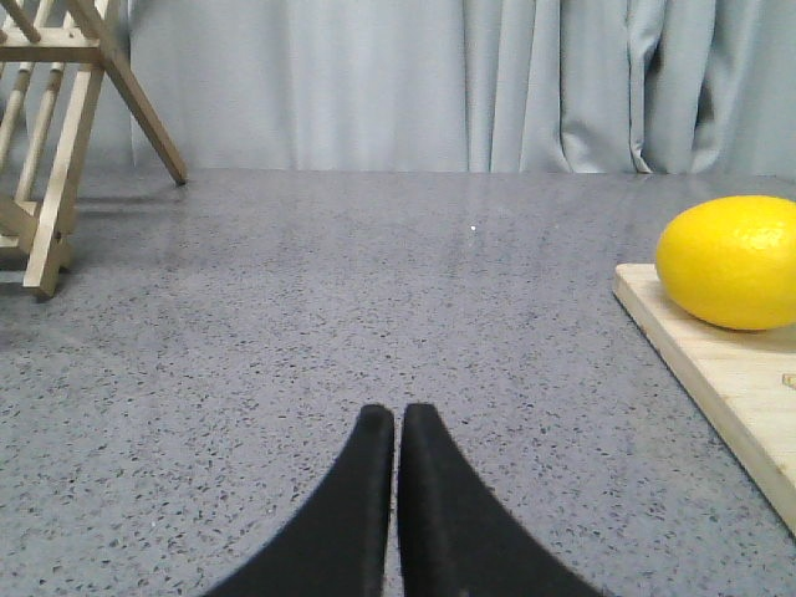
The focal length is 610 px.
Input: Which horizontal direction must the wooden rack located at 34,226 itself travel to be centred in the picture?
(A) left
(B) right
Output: B
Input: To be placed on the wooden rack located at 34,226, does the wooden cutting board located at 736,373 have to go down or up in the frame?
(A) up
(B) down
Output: A
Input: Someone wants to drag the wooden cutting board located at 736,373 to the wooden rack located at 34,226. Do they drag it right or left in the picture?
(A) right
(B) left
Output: B
